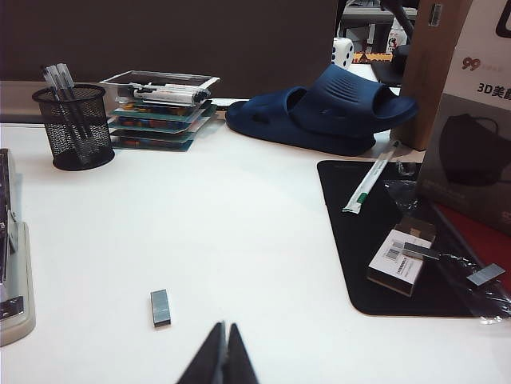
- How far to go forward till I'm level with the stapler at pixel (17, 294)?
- 140 mm ahead.
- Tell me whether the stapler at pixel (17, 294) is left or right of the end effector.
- Easy: left.
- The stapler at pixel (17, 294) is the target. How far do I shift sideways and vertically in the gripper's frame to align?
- Shift 190 mm left and 142 mm down.
